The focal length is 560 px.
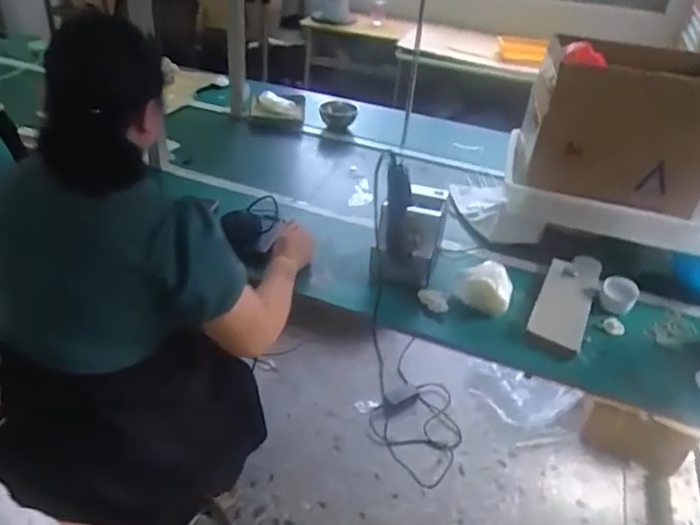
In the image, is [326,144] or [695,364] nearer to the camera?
[695,364]

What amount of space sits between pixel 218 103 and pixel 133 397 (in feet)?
4.913

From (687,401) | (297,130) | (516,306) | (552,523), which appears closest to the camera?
(687,401)

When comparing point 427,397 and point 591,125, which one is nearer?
point 591,125

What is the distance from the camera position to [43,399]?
96.3 cm

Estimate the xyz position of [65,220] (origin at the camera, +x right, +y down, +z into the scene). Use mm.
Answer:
(-510, -76, 984)

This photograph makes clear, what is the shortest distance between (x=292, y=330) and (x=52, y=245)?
1315mm

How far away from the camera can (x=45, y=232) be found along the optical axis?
101.4 centimetres

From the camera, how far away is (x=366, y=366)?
6.880ft

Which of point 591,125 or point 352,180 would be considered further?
point 352,180

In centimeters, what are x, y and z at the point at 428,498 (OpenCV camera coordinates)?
(22.9, 69.2, 165.7)

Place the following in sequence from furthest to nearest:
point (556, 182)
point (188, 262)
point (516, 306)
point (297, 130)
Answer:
point (297, 130)
point (556, 182)
point (516, 306)
point (188, 262)

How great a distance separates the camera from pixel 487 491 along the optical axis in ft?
5.613

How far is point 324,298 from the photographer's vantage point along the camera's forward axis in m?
1.238

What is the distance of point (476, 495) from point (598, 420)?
0.503m

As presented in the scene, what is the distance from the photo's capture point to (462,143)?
6.356ft

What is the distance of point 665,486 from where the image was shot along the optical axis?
1.713m

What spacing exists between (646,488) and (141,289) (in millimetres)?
1627

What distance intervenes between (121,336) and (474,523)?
3.813 feet

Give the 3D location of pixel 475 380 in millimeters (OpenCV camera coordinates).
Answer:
(447, 424, 2027)

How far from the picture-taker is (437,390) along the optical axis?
201.2cm

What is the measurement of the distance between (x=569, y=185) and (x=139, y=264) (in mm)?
1031

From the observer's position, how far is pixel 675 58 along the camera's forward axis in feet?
4.186
